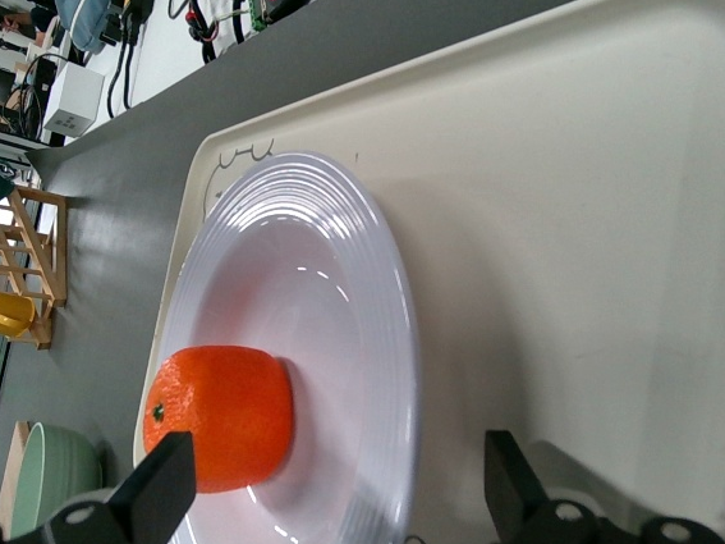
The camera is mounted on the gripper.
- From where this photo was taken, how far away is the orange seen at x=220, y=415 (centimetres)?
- The depth is 21.1 cm.
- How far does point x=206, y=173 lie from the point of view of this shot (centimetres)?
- Close to 39.6 cm.
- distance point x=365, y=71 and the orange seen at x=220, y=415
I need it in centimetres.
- My estimate is 18.5 cm.
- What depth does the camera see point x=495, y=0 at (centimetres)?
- About 19.8 cm.
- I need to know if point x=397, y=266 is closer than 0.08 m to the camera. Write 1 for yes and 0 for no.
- 0
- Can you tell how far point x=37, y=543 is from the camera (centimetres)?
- About 10.2 cm from the camera.
